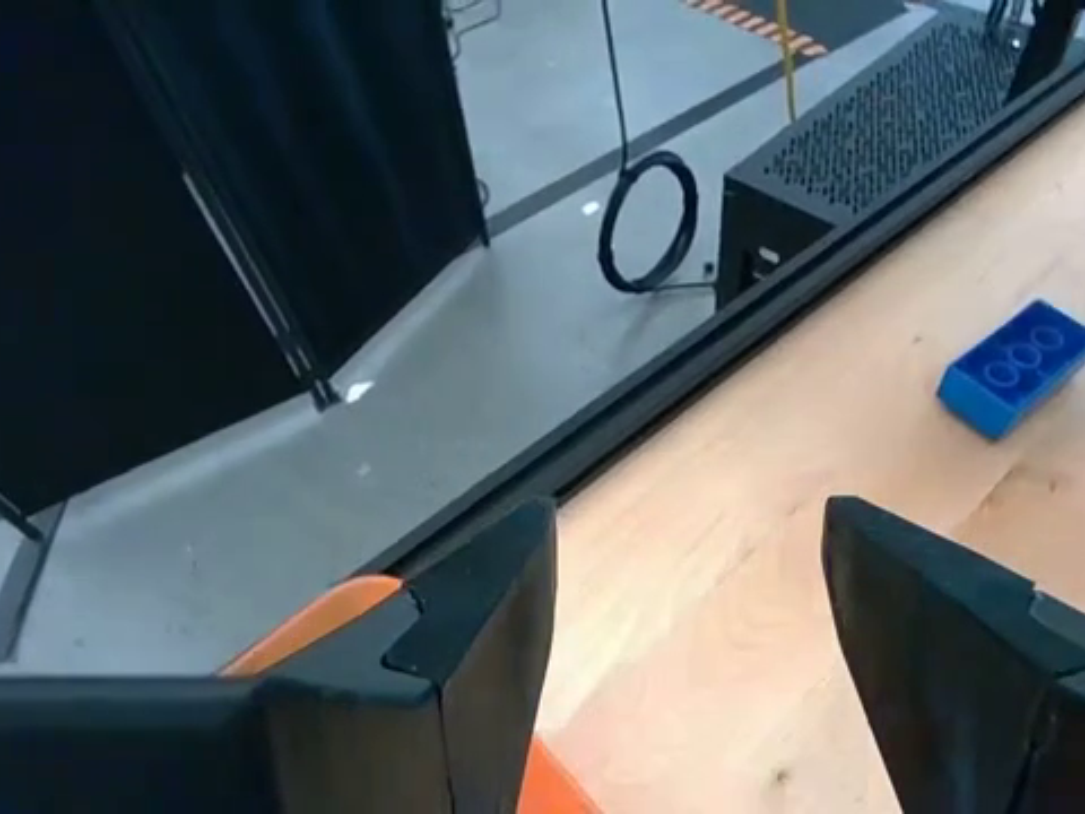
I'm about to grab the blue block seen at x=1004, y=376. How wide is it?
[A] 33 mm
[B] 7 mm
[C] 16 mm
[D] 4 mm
A
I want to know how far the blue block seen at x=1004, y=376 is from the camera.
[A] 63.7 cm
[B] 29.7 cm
B
